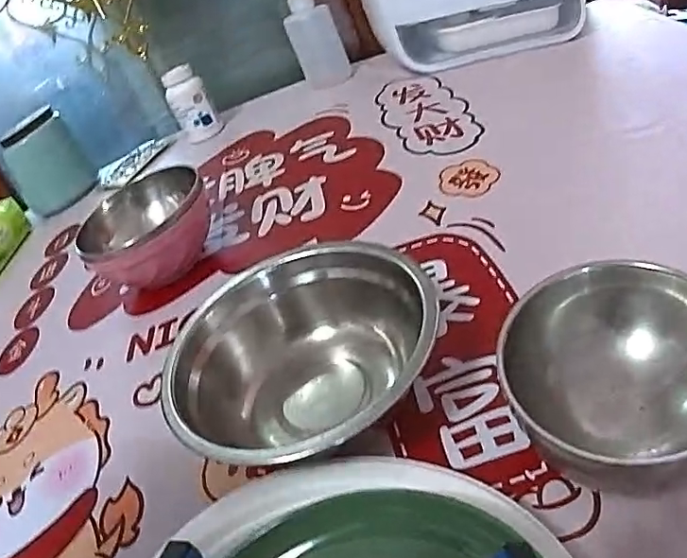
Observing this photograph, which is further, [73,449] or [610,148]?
[610,148]

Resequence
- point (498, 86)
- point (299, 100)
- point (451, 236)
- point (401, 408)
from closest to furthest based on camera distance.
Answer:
point (401, 408)
point (451, 236)
point (498, 86)
point (299, 100)

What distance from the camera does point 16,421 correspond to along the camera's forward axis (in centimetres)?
41.1

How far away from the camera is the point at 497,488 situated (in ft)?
0.804

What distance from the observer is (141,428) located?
0.353 metres

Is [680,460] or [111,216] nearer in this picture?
[680,460]

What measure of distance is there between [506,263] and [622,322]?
0.124 meters

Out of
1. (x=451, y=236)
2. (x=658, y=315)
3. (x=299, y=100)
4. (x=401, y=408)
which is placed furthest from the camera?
(x=299, y=100)

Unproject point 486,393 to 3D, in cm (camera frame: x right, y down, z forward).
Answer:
(7.4, 5.8, 28.8)

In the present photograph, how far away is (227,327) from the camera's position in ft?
1.125

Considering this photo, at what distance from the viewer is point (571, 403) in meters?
0.235

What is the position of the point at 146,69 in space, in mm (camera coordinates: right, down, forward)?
(-285, -321, 786)

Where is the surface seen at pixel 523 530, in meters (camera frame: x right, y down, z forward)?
(0.073, 0.098, 0.206)

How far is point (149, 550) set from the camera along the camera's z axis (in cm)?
27.5

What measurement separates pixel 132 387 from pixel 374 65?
54.6cm

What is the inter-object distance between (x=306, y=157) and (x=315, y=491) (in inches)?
15.58

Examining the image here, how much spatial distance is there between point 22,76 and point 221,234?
0.534 metres

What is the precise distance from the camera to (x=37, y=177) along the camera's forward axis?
714 millimetres

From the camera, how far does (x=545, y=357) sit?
0.797 feet

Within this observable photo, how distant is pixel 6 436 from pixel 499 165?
0.457 metres

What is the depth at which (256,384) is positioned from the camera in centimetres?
33.6

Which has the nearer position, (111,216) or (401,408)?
(401,408)

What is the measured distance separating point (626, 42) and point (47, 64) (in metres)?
0.789
